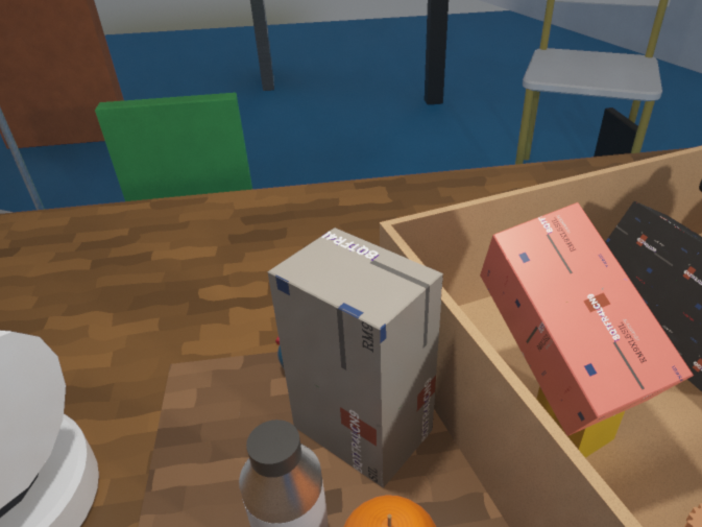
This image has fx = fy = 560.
Looking through the camera, the box seen at column 359, row 349 is about 13.4 inches away.
The distance from the box seen at column 359, row 349 to the bottle seen at column 285, row 499 is 3.7 inches.
The surface at column 386, row 378 lies at roughly 13.6 inches from the camera.
The surface at column 577, row 357 and the surface at column 316, row 122 sit about 104.2 inches from each other.
The surface at column 267, row 197 appears at a camera distance of 30.6 inches.
The real-world distance between the surface at column 426, row 362 and the surface at column 386, row 378 is approximately 2.0 inches.
The distance from the camera to the surface at column 577, row 357 is 13.5 inches.
The surface at column 696, row 438 and the surface at column 660, row 340 are 5.6 inches apart.
